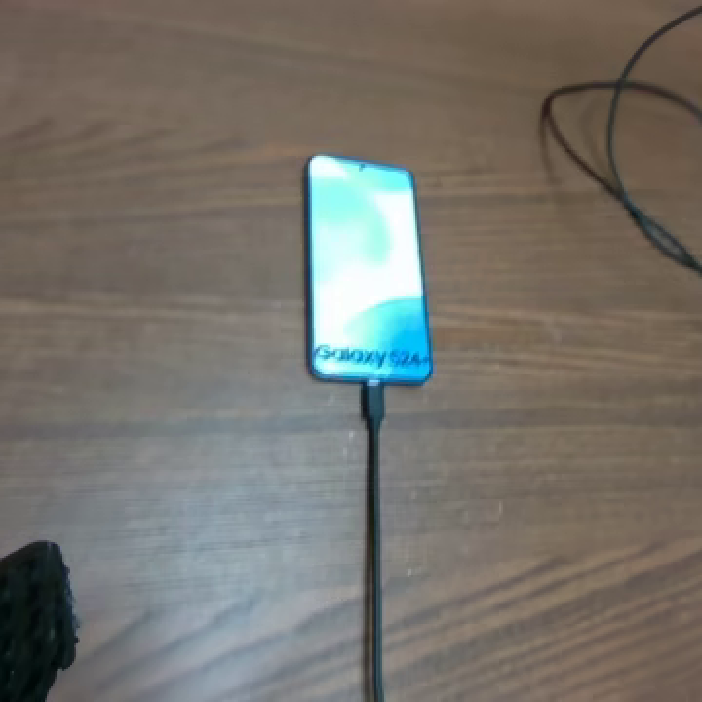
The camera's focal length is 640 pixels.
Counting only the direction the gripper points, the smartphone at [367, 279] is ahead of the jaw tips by 304 mm.
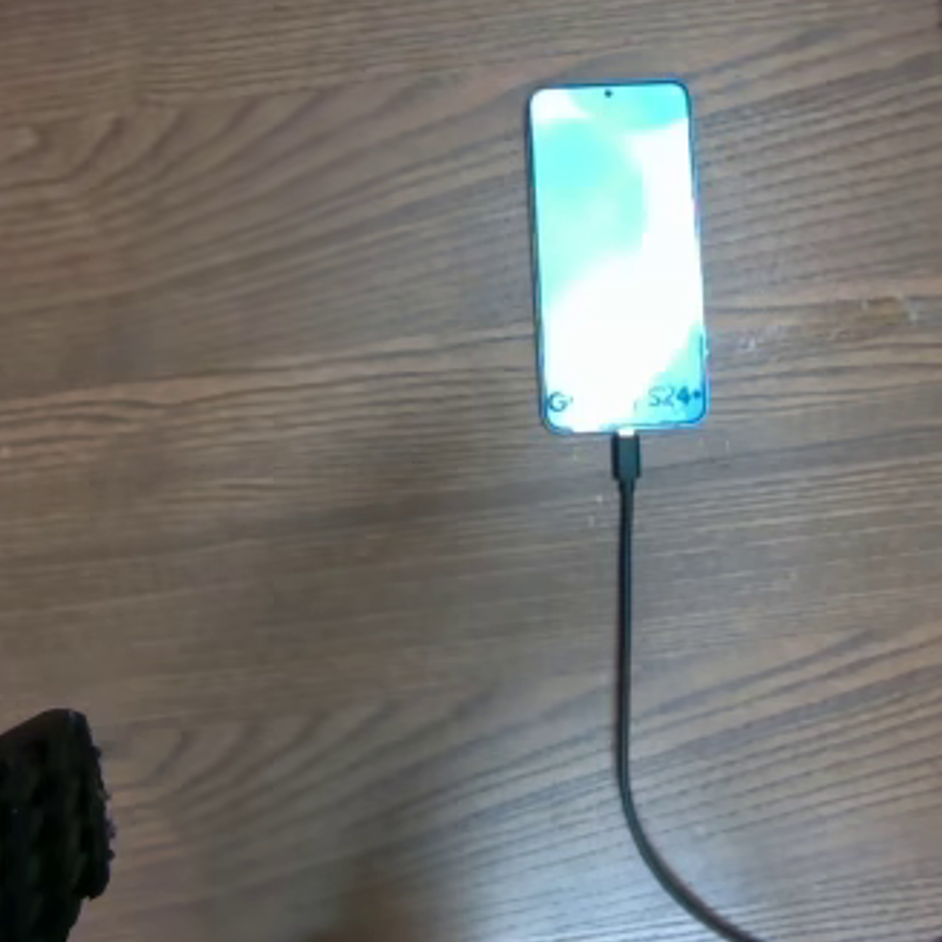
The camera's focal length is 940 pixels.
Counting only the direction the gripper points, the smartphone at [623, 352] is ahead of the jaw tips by 328 mm.
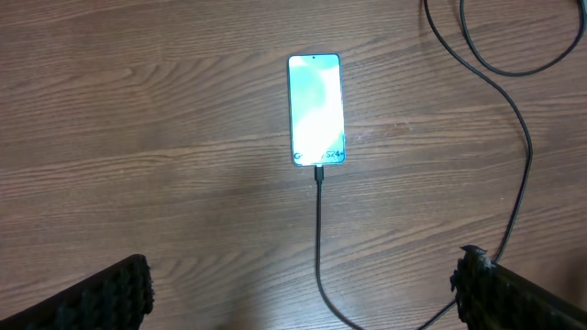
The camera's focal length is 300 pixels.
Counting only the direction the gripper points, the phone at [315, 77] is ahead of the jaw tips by 365 mm.
